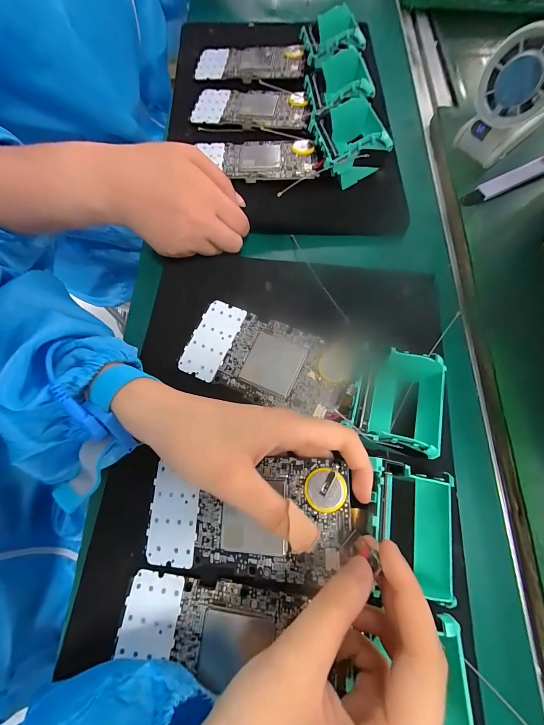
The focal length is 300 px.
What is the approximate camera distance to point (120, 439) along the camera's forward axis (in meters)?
0.175

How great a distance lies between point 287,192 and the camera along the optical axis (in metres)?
0.292

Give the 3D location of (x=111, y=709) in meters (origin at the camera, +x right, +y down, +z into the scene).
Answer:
(-0.072, 0.156, 0.134)

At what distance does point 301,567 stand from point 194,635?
7.8 cm

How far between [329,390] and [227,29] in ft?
1.826

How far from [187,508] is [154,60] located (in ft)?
1.743

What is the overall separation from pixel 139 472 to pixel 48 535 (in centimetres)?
13.7

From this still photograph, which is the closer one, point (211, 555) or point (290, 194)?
point (211, 555)

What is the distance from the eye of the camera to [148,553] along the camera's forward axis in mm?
191

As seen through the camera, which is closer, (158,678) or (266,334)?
(158,678)

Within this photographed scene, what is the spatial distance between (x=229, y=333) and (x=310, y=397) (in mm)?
83

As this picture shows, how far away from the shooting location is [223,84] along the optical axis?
0.358 metres

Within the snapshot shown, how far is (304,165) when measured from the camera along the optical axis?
29.4 centimetres

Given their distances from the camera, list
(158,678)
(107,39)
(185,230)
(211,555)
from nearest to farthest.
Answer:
(158,678) → (211,555) → (185,230) → (107,39)

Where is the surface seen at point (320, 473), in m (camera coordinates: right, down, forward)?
(0.029, 0.066, 0.178)

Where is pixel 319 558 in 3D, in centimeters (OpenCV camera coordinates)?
(2.7, 11.1, 16.8)

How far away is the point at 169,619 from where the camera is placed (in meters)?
0.179

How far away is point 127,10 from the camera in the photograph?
12.64 inches

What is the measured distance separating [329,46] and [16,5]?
29.6 cm

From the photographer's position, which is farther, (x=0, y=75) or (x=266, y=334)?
(x=0, y=75)

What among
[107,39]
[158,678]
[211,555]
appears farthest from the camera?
[107,39]

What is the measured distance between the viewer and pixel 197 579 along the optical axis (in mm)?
189

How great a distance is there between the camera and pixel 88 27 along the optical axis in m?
0.285
